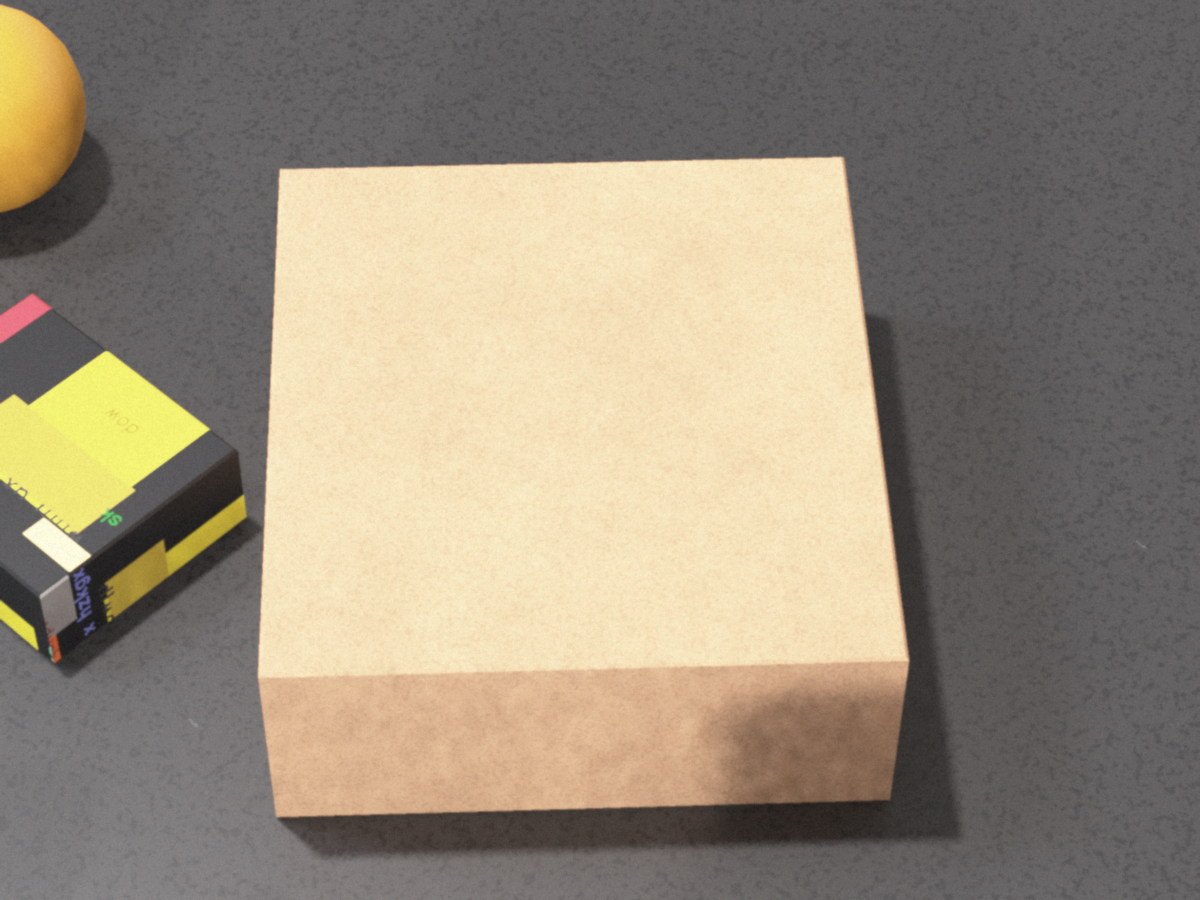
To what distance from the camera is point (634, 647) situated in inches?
28.67

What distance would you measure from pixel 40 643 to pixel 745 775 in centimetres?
18.7

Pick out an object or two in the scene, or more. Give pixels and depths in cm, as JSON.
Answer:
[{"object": "box", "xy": [575, 492], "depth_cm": 75.9}]

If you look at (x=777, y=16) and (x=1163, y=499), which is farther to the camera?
(x=777, y=16)

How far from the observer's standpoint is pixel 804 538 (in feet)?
2.461

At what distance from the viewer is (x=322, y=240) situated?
81.6cm

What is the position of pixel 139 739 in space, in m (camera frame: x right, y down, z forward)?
(-0.118, 0.074, 0.783)

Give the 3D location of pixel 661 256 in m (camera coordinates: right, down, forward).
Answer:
(0.016, -0.051, 0.813)

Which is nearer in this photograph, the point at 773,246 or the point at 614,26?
the point at 773,246

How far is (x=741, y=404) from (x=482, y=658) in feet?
0.338

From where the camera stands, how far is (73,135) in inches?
34.93

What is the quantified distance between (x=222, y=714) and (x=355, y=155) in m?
0.208

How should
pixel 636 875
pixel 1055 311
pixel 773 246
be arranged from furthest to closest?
pixel 1055 311, pixel 773 246, pixel 636 875

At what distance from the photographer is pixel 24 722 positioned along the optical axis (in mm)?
786

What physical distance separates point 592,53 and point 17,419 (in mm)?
236

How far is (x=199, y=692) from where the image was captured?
2.600 ft

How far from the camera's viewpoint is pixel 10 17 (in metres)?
0.881

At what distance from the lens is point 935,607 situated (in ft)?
2.665
